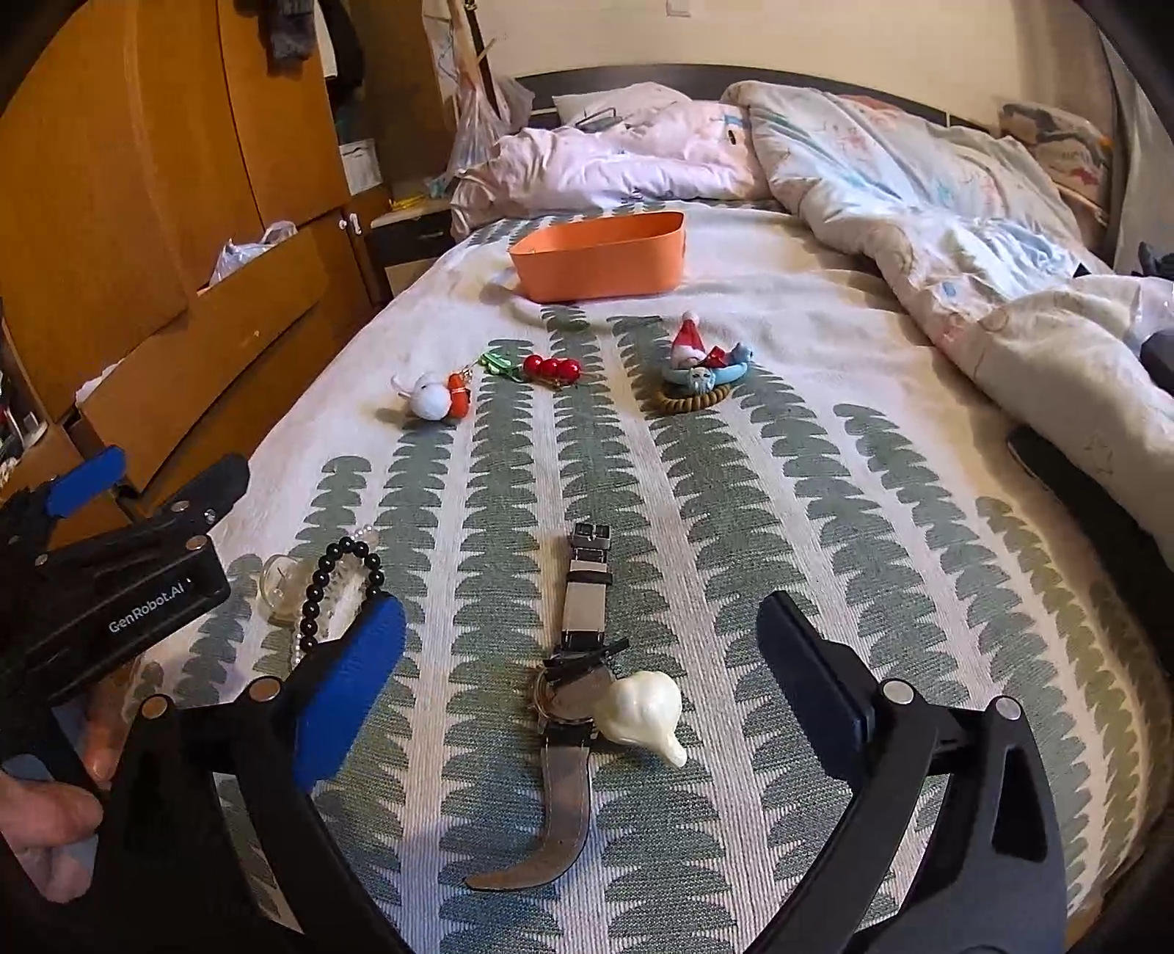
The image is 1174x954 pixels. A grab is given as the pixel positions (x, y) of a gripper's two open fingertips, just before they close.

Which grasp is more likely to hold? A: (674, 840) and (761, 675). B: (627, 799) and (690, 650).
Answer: B

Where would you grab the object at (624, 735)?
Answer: [[624, 776], [672, 665]]

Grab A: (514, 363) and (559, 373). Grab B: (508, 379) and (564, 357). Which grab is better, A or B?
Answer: B

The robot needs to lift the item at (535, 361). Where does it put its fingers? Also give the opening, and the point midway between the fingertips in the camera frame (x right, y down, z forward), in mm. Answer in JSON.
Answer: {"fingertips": [[532, 387], [568, 354]], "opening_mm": 54, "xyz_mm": [-24, -84, 373]}

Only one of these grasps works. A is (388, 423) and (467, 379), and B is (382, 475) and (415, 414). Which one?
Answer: A

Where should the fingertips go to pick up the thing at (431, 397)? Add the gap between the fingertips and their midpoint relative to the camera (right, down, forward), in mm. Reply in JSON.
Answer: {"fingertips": [[403, 418], [481, 387]], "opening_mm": 66, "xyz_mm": [-107, -52, 339]}

